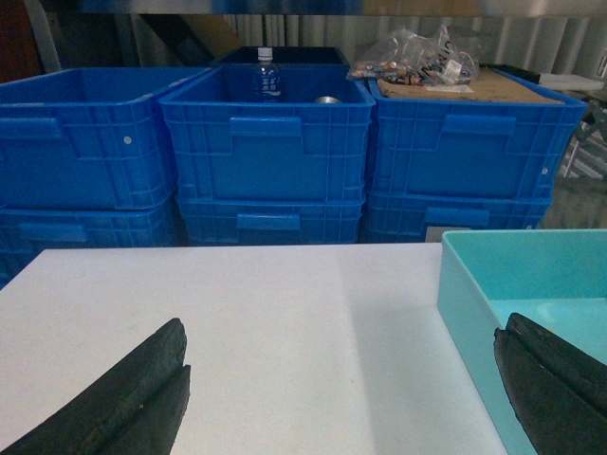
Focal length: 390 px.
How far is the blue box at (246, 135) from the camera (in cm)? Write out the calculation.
Real size ~ 28.6 cm
Opposite edges: (172, 135), (366, 135)
Apparent size = 366 - 172 = 194 px
Distance = focal length * real size / apparent size = 390 * 28.6 / 194 = 57.5 cm
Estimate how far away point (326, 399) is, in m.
0.36
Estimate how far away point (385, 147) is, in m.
0.61
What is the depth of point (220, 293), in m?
0.50
